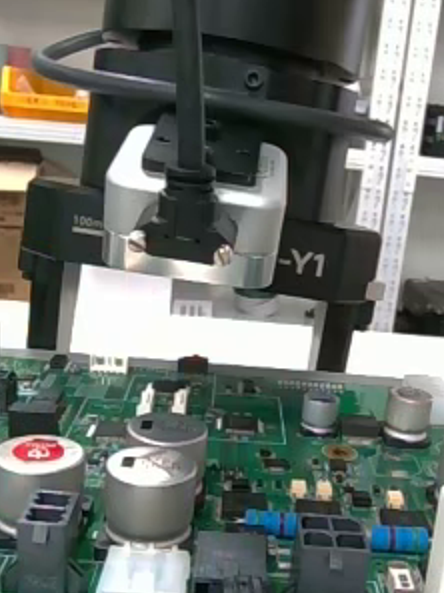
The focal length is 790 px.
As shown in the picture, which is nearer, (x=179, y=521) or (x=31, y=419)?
(x=179, y=521)

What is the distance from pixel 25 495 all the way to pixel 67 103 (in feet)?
7.289

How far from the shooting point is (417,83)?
228.6 cm

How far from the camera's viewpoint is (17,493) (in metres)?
0.154

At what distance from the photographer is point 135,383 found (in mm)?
250

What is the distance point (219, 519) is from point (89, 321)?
2.203 feet

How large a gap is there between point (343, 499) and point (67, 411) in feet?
0.274

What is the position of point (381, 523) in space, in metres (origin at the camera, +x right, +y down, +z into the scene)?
(0.036, 0.052, 0.175)

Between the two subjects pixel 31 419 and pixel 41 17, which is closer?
pixel 31 419

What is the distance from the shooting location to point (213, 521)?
16.6cm

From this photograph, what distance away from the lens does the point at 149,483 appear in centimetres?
15.2

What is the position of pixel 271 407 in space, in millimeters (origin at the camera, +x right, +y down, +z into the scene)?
(15, 35, 242)

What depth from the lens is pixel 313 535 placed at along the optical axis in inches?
5.63

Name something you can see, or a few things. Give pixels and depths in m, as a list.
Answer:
- board (359,495): 0.185 m

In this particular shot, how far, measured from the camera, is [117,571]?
13.3cm

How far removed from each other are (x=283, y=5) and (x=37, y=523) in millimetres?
163

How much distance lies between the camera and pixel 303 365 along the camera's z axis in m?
0.742
